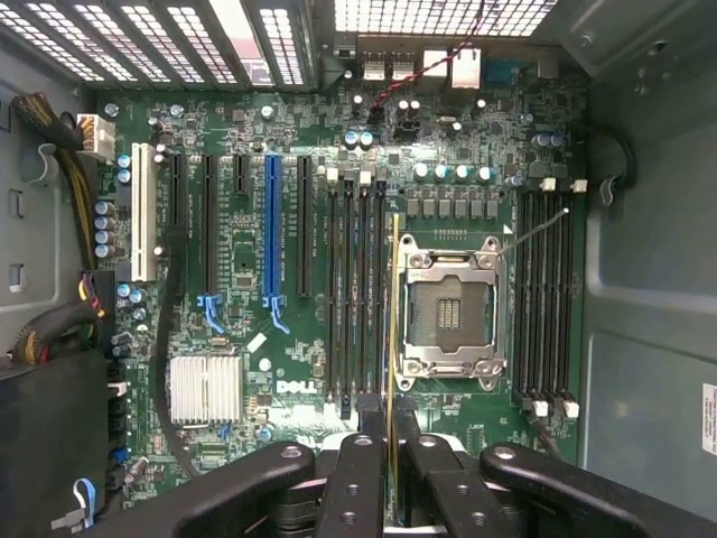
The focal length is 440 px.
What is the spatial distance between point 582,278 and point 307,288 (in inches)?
7.22

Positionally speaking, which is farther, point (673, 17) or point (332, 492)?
point (673, 17)

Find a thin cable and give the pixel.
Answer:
(538,230)

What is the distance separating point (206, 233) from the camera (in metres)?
0.283

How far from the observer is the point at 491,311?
0.292m

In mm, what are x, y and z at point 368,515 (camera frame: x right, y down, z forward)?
(2, 42, 76)

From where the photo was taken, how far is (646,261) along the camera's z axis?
0.242 metres

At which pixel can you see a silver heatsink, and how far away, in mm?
[205,388], 285 mm

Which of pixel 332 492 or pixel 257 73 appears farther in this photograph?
pixel 257 73

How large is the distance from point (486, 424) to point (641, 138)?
19.8 cm

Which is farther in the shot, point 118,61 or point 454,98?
point 454,98

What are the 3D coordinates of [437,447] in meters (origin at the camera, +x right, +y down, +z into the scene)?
(0.020, 0.043, 0.110)

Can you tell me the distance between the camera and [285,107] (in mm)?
287

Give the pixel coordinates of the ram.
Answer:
(392,325)

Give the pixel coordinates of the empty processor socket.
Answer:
(448,309)

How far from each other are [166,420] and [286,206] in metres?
0.161

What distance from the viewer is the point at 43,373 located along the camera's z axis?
0.212 metres

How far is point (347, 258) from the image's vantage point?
0.947ft

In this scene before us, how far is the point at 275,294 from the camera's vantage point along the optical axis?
0.281m

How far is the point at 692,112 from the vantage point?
207 mm

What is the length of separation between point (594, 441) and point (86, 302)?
318mm
